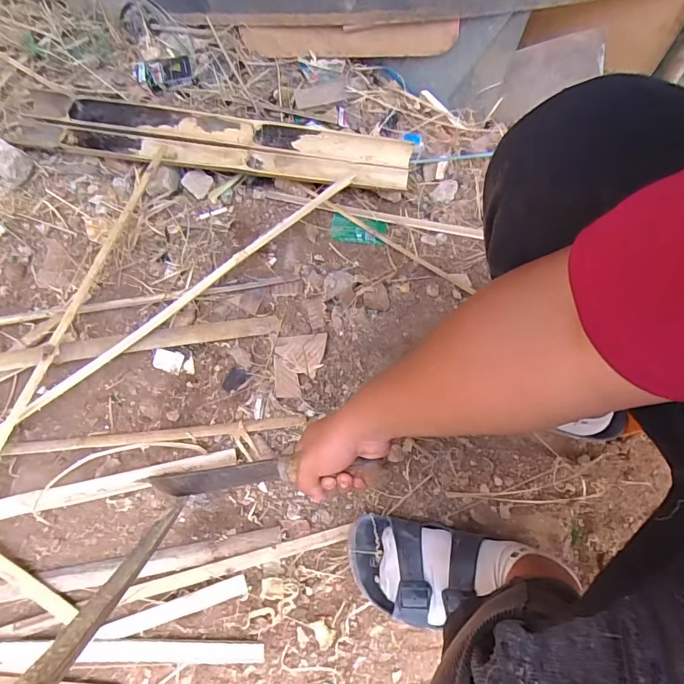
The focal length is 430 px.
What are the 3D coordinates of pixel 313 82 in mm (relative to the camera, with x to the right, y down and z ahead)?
(-58, -533, 889)

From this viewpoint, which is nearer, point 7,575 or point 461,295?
point 7,575

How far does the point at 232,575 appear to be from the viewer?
22.07 inches

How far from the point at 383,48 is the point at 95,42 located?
0.647m

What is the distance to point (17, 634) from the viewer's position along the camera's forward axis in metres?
0.538

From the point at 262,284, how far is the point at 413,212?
0.313 metres

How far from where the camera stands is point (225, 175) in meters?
0.825

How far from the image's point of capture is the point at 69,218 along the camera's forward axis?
0.819m

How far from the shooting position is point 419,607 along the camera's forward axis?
0.493m

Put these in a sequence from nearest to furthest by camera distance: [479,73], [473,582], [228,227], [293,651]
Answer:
1. [473,582]
2. [293,651]
3. [228,227]
4. [479,73]

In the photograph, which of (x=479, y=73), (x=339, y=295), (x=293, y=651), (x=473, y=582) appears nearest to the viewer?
(x=473, y=582)

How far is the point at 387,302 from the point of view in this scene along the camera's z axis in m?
0.716

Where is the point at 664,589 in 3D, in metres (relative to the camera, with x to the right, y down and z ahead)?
(0.182, 0.140, 0.245)

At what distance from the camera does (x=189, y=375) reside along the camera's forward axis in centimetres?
69.7

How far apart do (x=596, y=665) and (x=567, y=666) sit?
14 mm

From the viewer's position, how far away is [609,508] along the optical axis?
59.8 cm

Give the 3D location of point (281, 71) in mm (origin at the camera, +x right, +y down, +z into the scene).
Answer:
(-123, -548, 879)

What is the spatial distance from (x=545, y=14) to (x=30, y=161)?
0.973m

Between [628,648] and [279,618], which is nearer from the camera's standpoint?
[628,648]

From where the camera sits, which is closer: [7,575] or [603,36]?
[7,575]

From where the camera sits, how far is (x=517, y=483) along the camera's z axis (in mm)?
598

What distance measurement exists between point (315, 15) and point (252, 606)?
3.291 feet

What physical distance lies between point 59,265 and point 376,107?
670mm
